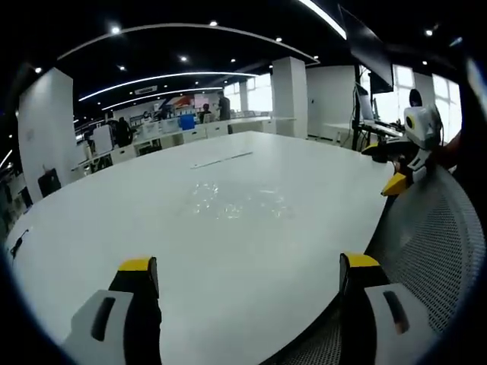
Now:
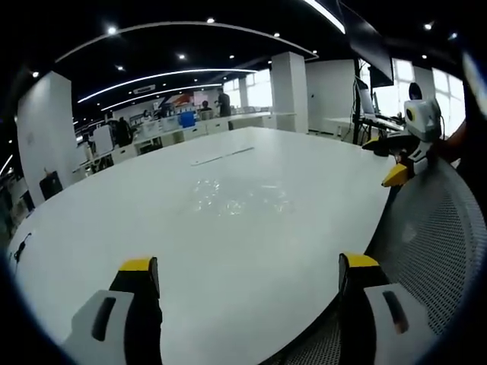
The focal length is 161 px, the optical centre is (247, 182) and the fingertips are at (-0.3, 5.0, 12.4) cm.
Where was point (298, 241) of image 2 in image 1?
[296, 245]
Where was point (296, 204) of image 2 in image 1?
[295, 210]
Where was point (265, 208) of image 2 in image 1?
[263, 213]
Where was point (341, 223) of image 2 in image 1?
[338, 228]
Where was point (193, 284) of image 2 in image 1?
[190, 286]
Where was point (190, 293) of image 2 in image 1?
[187, 294]
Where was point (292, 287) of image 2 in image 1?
[289, 290]
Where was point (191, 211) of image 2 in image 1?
[189, 214]
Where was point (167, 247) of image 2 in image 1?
[165, 247]
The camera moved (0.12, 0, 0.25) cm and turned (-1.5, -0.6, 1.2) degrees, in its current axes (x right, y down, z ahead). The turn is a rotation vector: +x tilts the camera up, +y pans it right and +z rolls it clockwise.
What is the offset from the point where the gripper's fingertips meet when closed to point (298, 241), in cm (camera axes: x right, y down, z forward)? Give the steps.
Same point in image 1: (296, 245)
Lens distortion: small
Corrected for the turn = (296, 245) rotated by (1.5, 0.6, -1.2) degrees = (299, 239)
Parallax in y = 239 − 241 = -2 px, too small to triangulate
Depth by eye ≈ 23.4 cm
Right of the camera ≈ 8.2 cm
Down from the camera ≈ 9.3 cm
From the fingertips = (right, down, depth) − fingertips = (8.2, 9.3, 23.4) − (-0.3, 5.0, 12.4) = (8.5, 4.3, 11.0) cm
Would closing now pinch that exact spot? no
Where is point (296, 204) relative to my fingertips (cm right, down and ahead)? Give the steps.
Same point in image 1: (295, 210)
Lens distortion: small
Corrected for the turn = (295, 210) rotated by (1.5, 0.6, -1.2) degrees = (297, 205)
Parallax in x = 297 − 296 = 1 px, too small to triangulate
Depth by eye ≈ 32.2 cm
Right of the camera ≈ 10.3 cm
Down from the camera ≈ 4.5 cm
From the fingertips = (right, down, depth) − fingertips = (10.3, 4.5, 32.2) − (-0.3, 5.0, 12.4) = (10.6, -0.5, 19.8) cm
Would closing now pinch that exact spot? no
